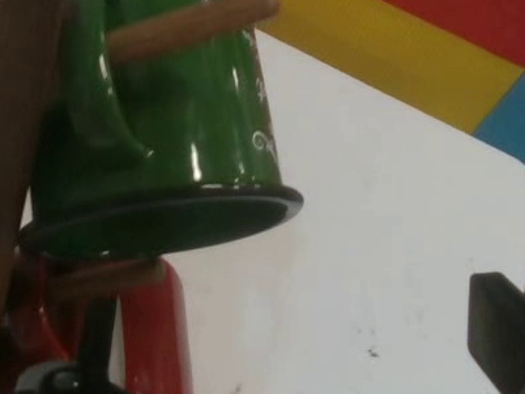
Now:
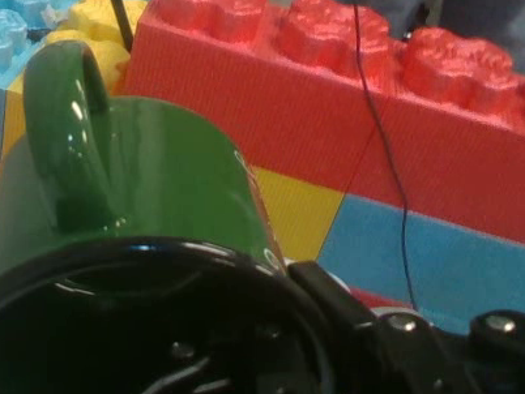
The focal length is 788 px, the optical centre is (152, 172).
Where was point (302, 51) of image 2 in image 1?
out of view
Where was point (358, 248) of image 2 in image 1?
[521, 132]
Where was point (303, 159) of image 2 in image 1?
[488, 23]
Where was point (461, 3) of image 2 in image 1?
out of view
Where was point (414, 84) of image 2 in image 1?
out of view
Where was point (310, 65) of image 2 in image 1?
out of view
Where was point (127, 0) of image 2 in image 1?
out of view
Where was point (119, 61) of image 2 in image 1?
out of view
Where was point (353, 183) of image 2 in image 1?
out of view
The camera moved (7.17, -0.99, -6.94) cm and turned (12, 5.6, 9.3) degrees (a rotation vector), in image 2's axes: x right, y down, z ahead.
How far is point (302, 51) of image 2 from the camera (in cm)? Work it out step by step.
In image 1: out of view, so can't triangulate
Estimated depth ~ 91.2 cm
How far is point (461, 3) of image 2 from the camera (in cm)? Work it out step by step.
In image 1: out of view, so can't triangulate
Estimated depth ~ 127.9 cm
